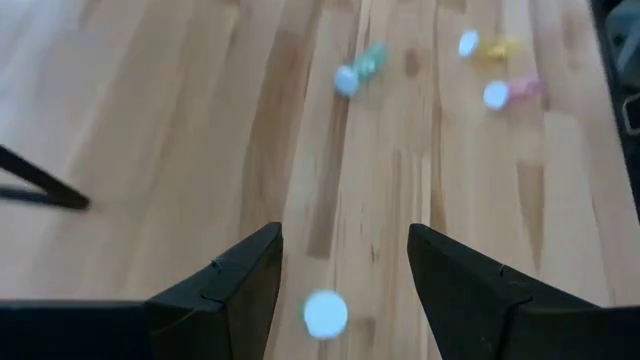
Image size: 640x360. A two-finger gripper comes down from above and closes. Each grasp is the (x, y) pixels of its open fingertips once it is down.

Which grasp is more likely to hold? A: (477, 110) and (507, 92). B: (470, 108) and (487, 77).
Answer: A

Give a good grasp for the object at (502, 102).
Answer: [[471, 76], [514, 123]]

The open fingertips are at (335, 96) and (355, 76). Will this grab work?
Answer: Yes

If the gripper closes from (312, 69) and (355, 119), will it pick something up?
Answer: No

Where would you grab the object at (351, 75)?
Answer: [[329, 97], [360, 76]]

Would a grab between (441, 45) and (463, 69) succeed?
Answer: No

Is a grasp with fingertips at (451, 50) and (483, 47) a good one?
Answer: Yes

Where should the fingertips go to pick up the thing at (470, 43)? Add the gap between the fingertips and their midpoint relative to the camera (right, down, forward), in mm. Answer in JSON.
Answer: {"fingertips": [[461, 29], [471, 69]], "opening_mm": 56, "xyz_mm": [164, -152, 365]}

